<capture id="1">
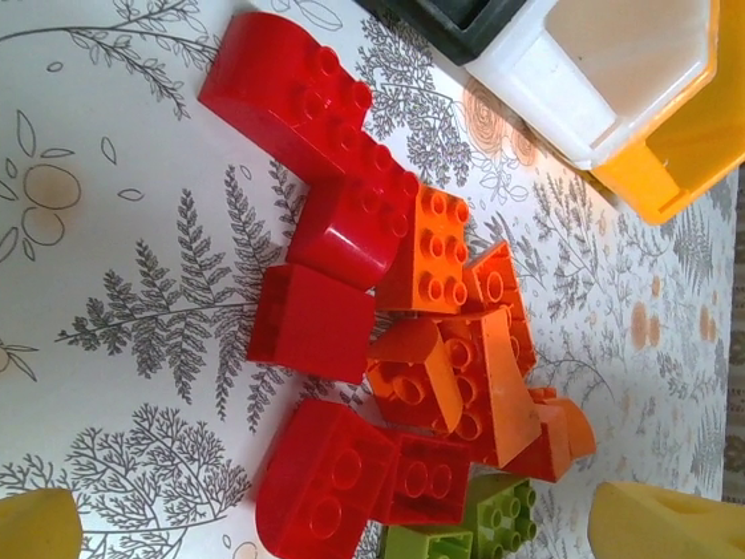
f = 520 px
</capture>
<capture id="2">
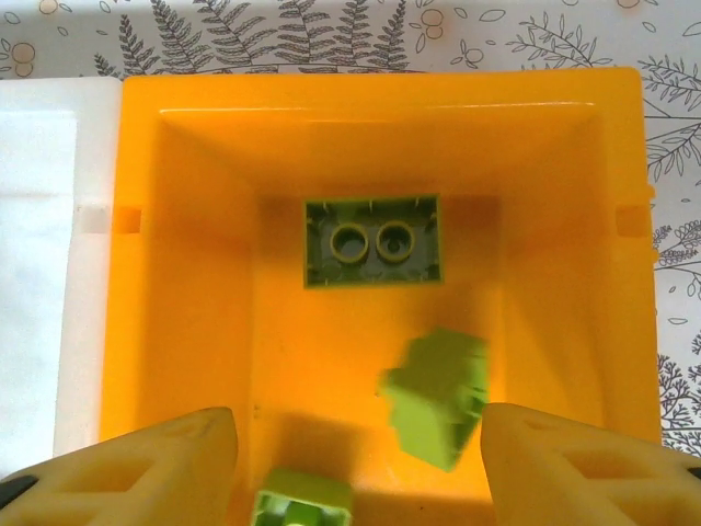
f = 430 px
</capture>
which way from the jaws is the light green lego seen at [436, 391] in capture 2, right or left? right
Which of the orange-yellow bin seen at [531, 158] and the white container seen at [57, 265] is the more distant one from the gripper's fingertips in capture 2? white container
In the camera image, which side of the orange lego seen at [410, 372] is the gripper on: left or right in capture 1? left
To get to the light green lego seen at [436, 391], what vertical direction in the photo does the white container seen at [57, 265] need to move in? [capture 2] down
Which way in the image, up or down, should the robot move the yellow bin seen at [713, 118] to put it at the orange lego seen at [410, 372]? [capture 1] down
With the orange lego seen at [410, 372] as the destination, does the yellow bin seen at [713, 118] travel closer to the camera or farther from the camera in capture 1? closer
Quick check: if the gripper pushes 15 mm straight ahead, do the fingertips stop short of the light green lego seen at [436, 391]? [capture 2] Yes.
